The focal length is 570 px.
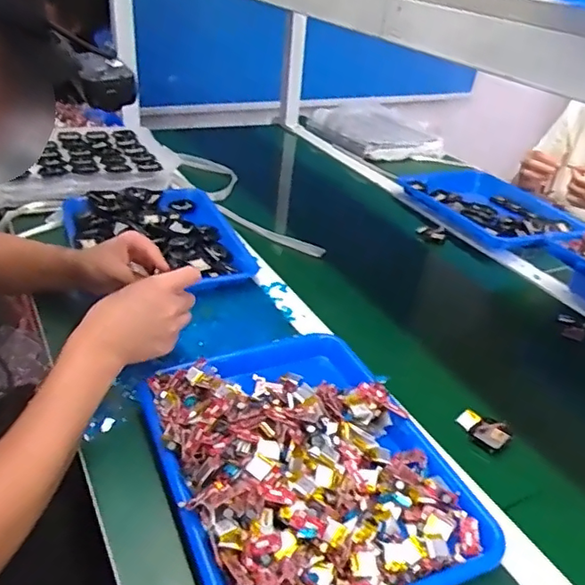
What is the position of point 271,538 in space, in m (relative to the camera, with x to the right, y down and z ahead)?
(-0.017, 0.196, 0.443)

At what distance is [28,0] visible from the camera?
445 mm

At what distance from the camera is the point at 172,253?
2.746ft

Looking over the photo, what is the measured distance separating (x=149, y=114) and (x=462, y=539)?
1279 millimetres

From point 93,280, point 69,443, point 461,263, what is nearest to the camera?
point 69,443

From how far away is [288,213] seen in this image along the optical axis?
1615mm

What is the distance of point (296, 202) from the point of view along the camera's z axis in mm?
1576

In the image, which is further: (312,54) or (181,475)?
(312,54)

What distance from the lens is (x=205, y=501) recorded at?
46.5cm

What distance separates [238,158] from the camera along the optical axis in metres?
1.50

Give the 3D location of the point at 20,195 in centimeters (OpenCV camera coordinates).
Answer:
(-44.1, -15.6, 93.1)

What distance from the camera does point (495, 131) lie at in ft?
7.00

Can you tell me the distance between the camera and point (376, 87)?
204.9 centimetres

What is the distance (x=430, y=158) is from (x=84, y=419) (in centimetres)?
111.3

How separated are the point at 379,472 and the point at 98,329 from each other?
11.83 inches

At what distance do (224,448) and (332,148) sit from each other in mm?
1030

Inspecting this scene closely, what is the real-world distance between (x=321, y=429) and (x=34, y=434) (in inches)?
9.79

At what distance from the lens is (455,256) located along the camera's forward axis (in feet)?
3.21

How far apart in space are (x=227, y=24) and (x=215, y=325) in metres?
1.09

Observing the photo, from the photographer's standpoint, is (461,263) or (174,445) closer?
(174,445)

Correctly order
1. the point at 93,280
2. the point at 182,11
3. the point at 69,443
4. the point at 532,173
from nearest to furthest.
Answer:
the point at 69,443 → the point at 93,280 → the point at 532,173 → the point at 182,11

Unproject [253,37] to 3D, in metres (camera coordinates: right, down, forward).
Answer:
(-0.111, -0.721, 1.636)
